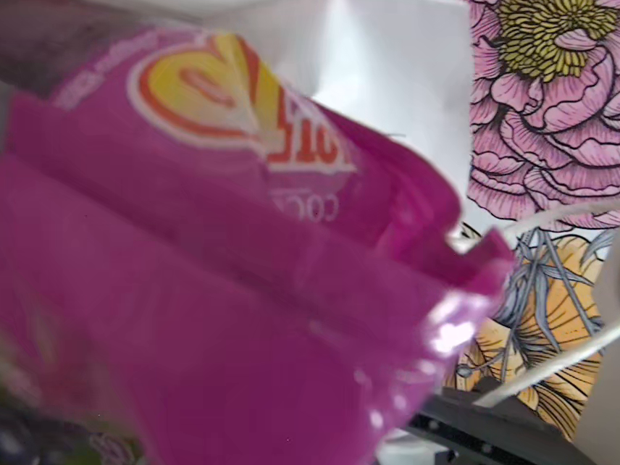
**Along the viewing direction, how far away is the surface at (492, 38)? A rough figure will do. Spell it out.**
forty-nine centimetres

**Along the viewing direction, how far away is the surface at (584, 220)? A rough figure will do. Spell it out.**
fifty centimetres

**Along the viewing direction, how far away is the surface at (561, 126)? A rough figure will do. Spell it out.**
forty-nine centimetres

**Along the viewing direction, how far away is the surface at (517, 82)? A rough figure will do. Spell it out.**
forty-nine centimetres

**Along the viewing direction, how far away is the surface at (479, 79)? A rough figure will do. Spell it out.**
fifty centimetres

**Along the viewing direction, how far away is the surface at (537, 123)? A rough figure will do. Spell it out.**
forty-nine centimetres

